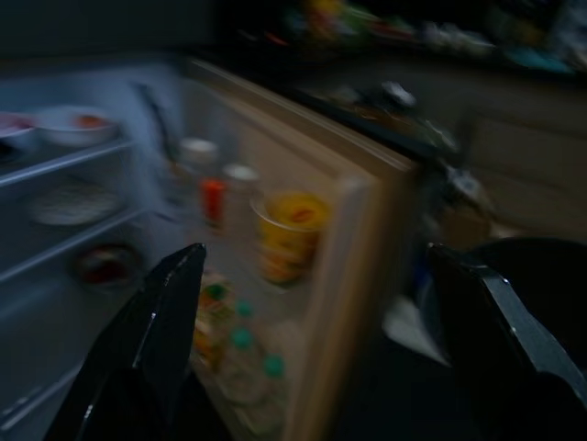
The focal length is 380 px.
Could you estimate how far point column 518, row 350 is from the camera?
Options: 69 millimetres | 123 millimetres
69 millimetres
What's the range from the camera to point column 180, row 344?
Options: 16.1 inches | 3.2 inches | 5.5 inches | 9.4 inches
3.2 inches
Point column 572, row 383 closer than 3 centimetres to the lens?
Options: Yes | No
No
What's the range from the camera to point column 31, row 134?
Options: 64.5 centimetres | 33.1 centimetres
64.5 centimetres
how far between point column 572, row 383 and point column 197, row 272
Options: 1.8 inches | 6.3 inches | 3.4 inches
3.4 inches
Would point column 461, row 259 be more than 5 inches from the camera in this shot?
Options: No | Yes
No
